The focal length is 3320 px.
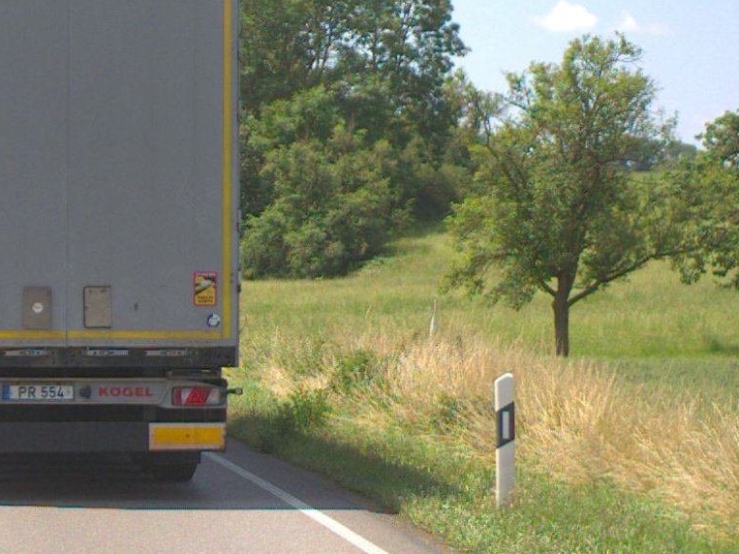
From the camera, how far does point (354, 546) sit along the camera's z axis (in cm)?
1999

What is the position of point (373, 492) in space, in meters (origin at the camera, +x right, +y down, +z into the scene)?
(0.03, 1.67, 25.94)

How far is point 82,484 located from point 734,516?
7.83 m

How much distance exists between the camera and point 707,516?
69.3 ft

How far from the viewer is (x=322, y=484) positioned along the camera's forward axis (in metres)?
26.4

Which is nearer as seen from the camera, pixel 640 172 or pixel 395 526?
pixel 395 526

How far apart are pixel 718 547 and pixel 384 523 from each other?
171 inches

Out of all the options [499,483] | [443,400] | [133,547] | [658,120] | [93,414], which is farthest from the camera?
[658,120]

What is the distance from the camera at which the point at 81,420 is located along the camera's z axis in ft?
84.0

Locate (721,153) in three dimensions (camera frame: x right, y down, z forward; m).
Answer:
(7.27, -2.53, 69.20)

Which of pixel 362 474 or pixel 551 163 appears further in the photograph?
pixel 551 163

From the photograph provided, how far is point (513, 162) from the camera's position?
63.4 m

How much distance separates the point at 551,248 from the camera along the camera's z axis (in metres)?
62.0

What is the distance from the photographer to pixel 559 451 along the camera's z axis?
87.6 feet

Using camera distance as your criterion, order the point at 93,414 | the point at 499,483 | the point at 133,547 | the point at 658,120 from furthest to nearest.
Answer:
the point at 658,120 > the point at 93,414 > the point at 499,483 > the point at 133,547

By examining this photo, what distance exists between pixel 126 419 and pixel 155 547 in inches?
201

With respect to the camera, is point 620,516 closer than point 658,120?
Yes

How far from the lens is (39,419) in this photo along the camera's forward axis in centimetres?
2433

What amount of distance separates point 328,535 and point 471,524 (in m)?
1.02

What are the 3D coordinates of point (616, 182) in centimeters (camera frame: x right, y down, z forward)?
(459, -173, 6194)

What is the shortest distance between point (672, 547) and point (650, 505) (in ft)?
10.1

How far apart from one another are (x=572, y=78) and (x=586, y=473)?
1500 inches

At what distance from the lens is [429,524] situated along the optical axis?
74.1 feet
